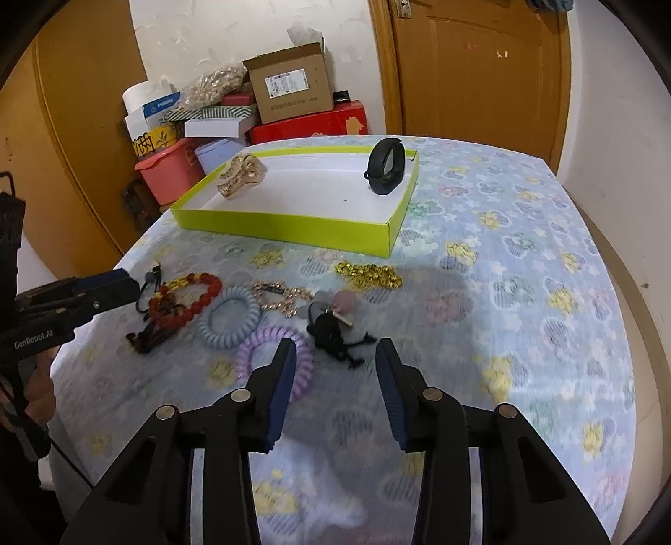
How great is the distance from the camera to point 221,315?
0.185 metres

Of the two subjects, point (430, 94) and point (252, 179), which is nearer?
point (252, 179)

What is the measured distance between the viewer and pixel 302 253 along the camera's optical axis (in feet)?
0.711

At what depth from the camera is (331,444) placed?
115 mm

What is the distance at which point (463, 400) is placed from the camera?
117 millimetres

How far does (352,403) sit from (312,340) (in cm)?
4.8

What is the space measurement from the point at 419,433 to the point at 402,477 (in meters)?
0.063

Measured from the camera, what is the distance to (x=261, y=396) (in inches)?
3.07

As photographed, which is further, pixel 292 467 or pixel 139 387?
pixel 139 387

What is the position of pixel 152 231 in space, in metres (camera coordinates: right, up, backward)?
(-0.274, 0.074, -0.314)

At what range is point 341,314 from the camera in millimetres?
165

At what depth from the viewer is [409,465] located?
101 mm

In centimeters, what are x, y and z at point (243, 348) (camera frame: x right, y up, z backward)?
(-6.1, -4.6, -16.2)

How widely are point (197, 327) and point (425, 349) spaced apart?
6.52 inches

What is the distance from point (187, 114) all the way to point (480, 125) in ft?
3.591

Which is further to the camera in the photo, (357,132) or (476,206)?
(357,132)

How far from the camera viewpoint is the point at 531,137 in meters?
0.770
